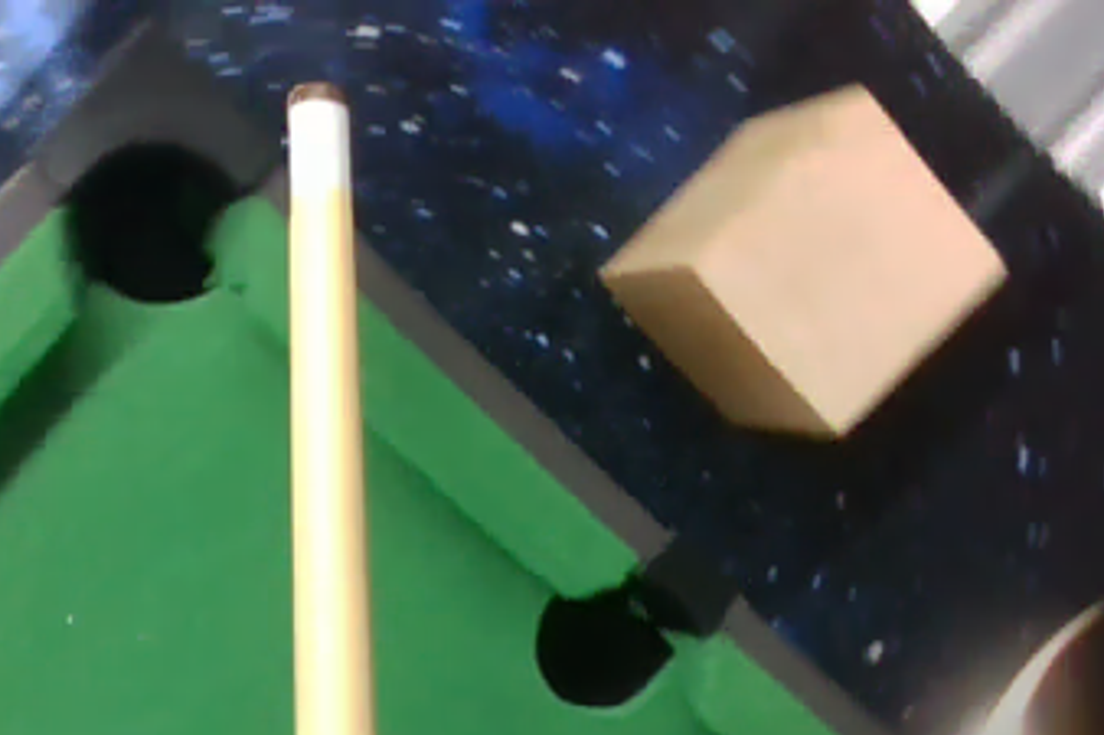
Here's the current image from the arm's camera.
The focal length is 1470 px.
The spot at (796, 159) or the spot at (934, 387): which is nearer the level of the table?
the spot at (934, 387)
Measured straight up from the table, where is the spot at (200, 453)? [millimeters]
~53 mm
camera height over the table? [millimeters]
~390 mm
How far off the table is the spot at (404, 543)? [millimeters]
~54 mm
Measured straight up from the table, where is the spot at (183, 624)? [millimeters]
~52 mm
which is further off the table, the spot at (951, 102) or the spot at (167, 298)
the spot at (167, 298)
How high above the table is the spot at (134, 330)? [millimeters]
~53 mm
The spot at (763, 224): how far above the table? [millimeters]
~59 mm
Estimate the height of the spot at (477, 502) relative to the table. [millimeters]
~68 mm
